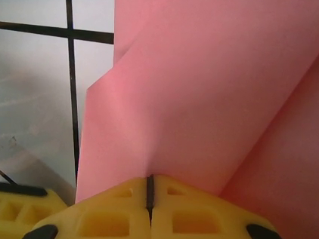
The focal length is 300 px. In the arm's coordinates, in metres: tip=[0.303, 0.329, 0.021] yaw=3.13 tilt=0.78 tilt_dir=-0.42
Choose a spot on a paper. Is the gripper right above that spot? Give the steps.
Paper: pixel (227, 51)
Spot straight below the gripper: (168, 182)
Gap right in the picture ≈ 0.022 m
Gap up in the picture ≈ 0.044 m
Picture right, in the arm's axes = (cos(yaw), sin(yaw)) = (cos(3.13), sin(3.13)) = (-1.000, 0.012)
Picture up, in the arm's axes = (-sin(yaw), cos(yaw)) = (-0.012, -1.000)
Move = gap right × picture right + gap up × picture up = 0.022 × (-1.000, 0.012) + 0.044 × (-0.012, -1.000) = (-0.023, -0.044) m
Target = tip + move = (0.303, 0.329) + (-0.023, -0.044) = (0.280, 0.285) m
Length of the move = √((-0.023)² + (-0.044)²) = 0.050 m
Lined up (within 0.02 m)? 0.050 ≥ 0.02, so no
